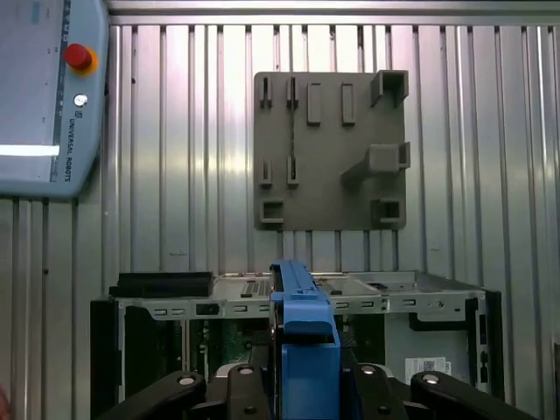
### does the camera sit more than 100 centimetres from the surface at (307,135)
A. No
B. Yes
A

